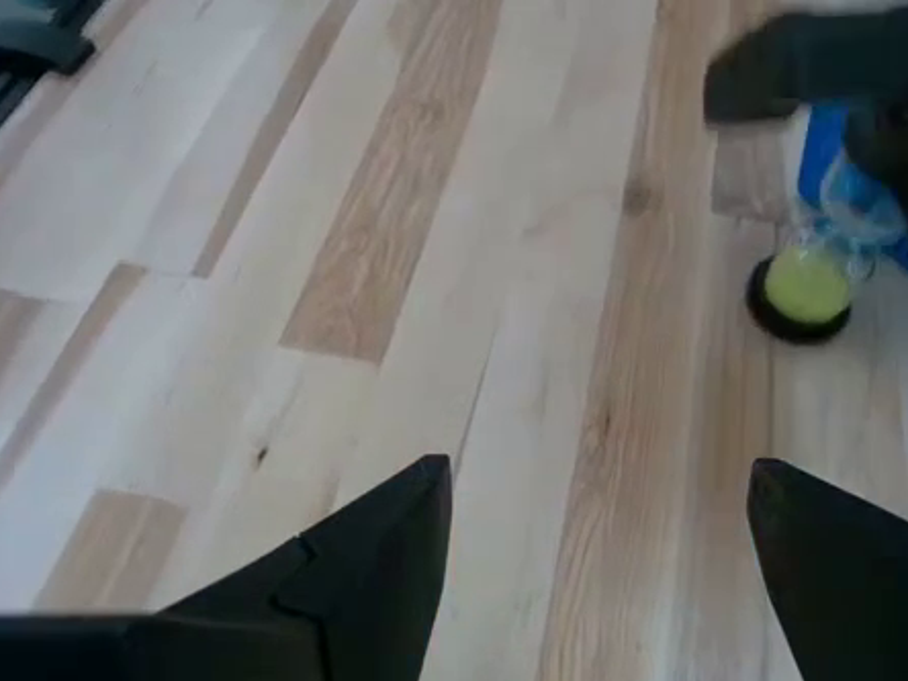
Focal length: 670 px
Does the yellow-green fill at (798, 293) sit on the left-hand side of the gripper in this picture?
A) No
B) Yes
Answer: A) No
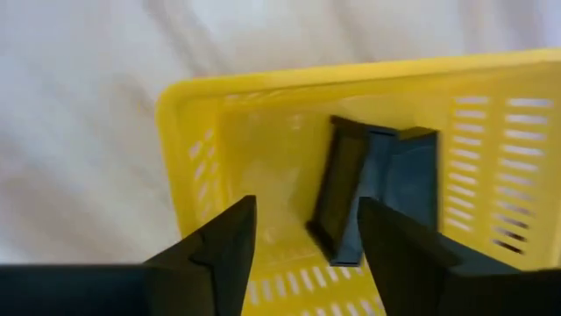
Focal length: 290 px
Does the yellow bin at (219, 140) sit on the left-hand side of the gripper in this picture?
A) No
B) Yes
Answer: B) Yes
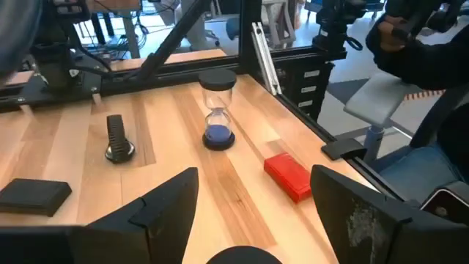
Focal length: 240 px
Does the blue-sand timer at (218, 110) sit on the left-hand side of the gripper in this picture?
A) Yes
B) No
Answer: A) Yes
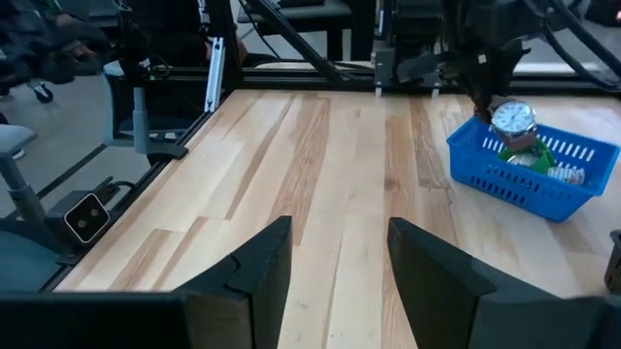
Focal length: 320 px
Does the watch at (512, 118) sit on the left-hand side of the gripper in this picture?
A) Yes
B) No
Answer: B) No
